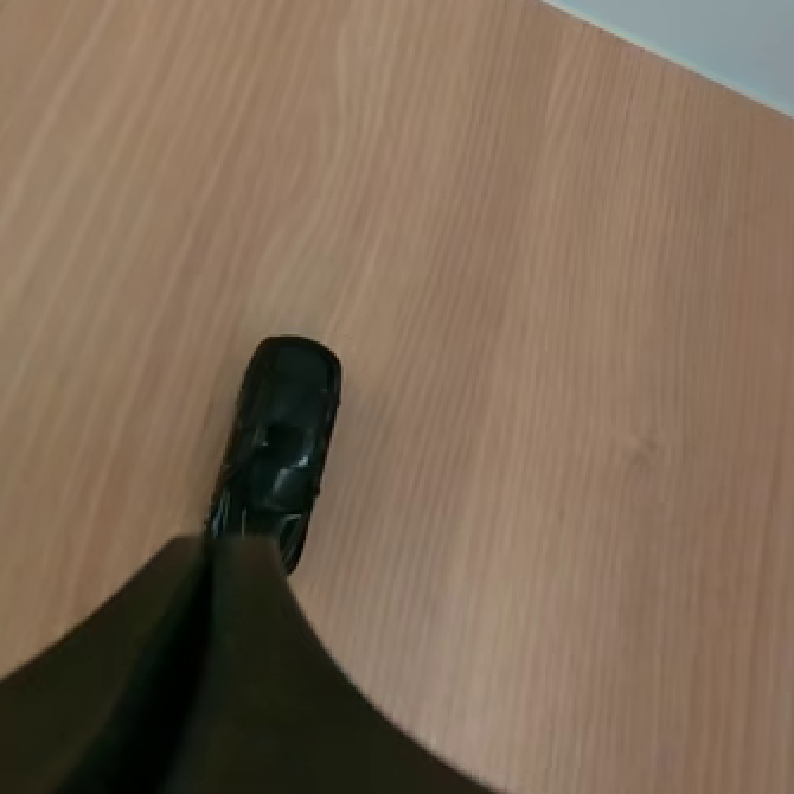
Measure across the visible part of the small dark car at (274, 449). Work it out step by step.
True span ≈ 2.8 cm
Edges: (230, 438), (326, 462)
Span in the image = √((326 - 230)² + (462 - 438)²) = 99 px
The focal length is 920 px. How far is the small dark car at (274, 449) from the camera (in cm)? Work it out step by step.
Depth = focal length · true span / span in the image = 920 · 2.8 / 99 = 26.0 cm
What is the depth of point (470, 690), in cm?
26.6
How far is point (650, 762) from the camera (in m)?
0.27
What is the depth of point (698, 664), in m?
0.29
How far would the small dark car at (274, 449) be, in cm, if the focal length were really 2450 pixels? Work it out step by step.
Depth = focal length · true span / span in the image = 2450 · 2.8 / 99 = 69.3 cm
